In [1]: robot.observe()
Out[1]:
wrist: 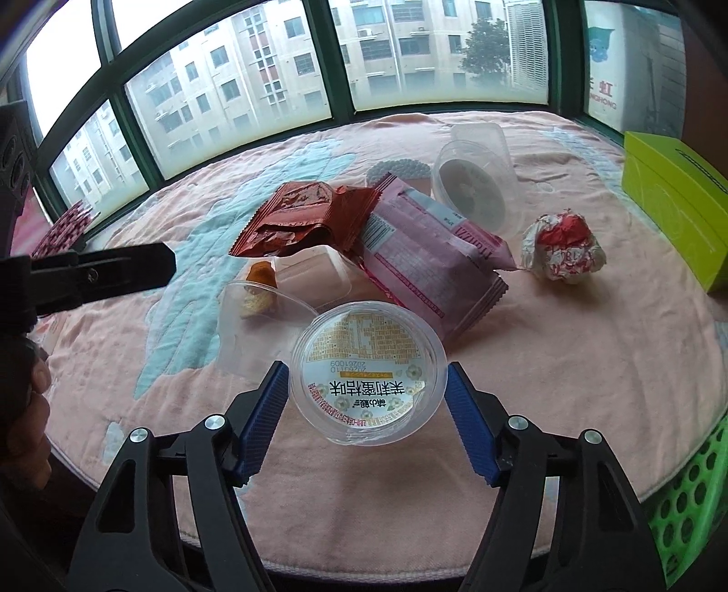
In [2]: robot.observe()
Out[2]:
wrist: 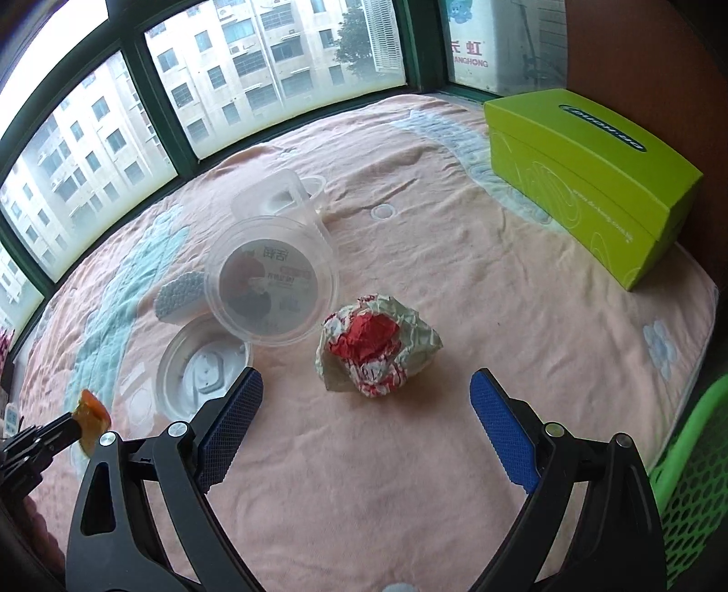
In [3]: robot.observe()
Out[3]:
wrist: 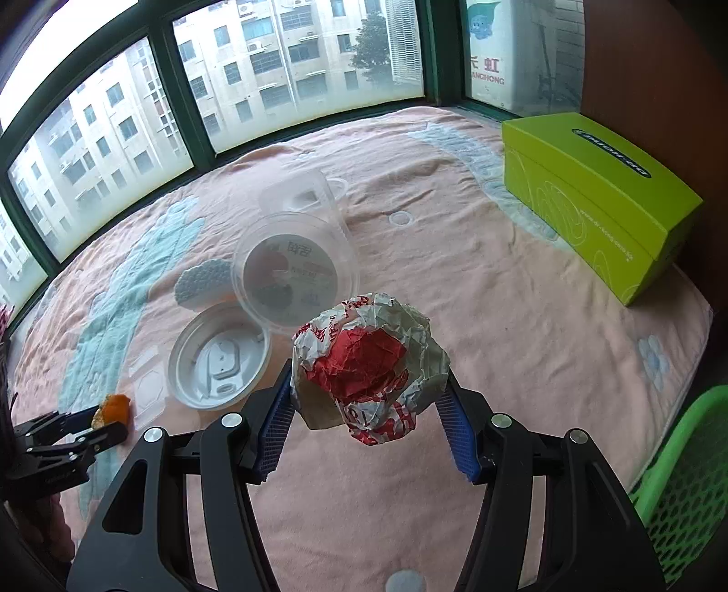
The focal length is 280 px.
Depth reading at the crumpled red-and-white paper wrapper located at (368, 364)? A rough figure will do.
The depth is 0.08 m.
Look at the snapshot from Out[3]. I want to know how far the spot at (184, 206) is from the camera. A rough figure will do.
Roughly 0.42 m from the viewpoint.
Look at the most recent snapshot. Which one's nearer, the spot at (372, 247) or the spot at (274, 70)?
The spot at (372, 247) is the nearer one.
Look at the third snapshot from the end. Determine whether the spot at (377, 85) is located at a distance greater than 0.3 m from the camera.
Yes.
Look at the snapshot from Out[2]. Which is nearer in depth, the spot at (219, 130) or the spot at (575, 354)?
Looks like the spot at (575, 354).
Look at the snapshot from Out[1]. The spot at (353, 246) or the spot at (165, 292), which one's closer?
The spot at (353, 246) is in front.
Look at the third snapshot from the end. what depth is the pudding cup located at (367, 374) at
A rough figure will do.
Close to 0.12 m.
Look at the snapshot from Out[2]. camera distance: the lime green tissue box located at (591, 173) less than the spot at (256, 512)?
No.
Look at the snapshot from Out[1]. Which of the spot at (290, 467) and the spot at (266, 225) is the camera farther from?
I think the spot at (266, 225).
